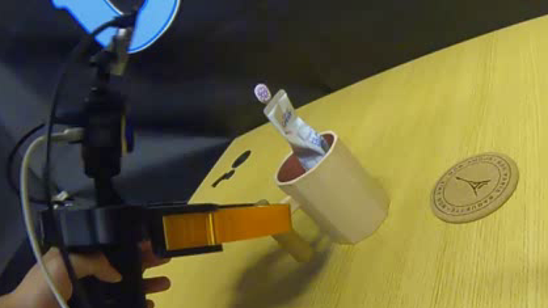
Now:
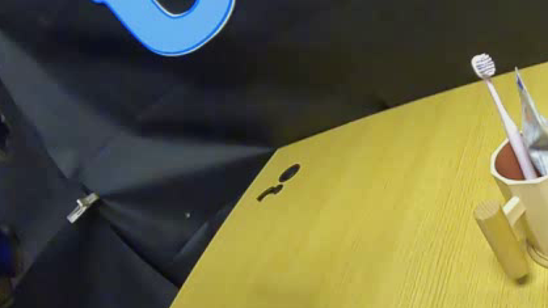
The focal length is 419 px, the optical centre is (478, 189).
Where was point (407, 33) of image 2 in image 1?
[338, 18]
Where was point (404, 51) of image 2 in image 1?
[338, 35]
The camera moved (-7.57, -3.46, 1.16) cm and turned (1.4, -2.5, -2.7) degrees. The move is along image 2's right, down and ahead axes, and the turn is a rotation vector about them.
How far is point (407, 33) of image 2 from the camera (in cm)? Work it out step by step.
Same point in image 1: (338, 18)
Lens distortion: too large to triangulate
Depth ≈ 62.3 cm
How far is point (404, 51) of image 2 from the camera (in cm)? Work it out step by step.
Same point in image 1: (338, 35)
Lens distortion: too large to triangulate
Depth ≈ 65.2 cm
